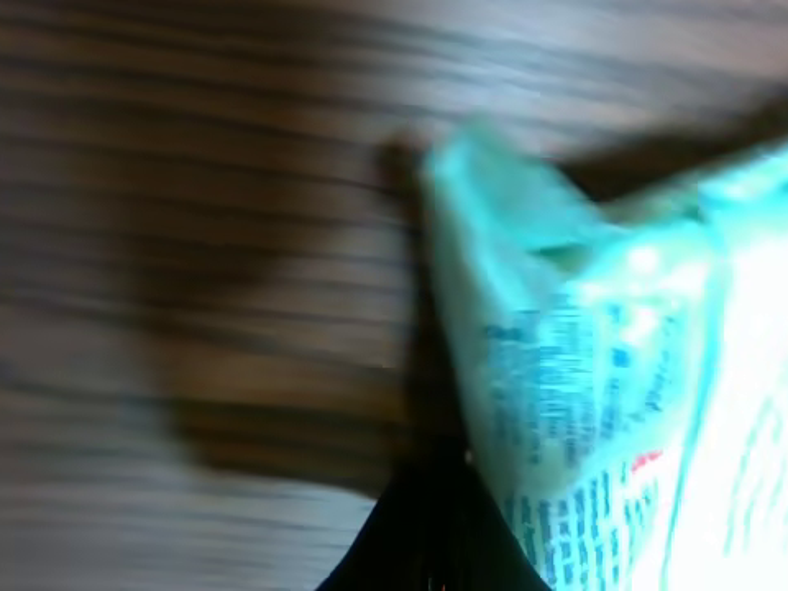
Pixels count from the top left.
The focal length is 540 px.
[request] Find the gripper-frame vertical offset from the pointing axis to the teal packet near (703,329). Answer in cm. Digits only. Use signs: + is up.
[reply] +2.7
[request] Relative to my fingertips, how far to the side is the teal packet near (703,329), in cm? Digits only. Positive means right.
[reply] +4.7
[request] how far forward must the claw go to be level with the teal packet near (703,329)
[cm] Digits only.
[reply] 1.0
